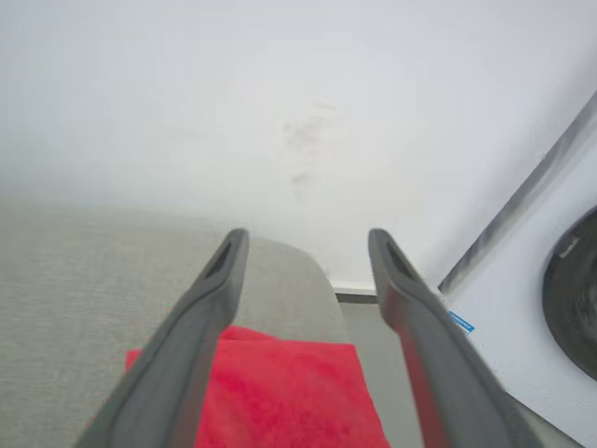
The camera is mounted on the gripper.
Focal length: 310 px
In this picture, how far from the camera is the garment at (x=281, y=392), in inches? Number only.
9.2
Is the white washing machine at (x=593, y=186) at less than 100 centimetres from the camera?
Yes
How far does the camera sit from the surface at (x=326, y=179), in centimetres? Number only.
61.0
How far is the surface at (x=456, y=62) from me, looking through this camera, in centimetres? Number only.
50.4
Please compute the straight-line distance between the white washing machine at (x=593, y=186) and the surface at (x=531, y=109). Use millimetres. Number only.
192
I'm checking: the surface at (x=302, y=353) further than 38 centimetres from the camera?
No
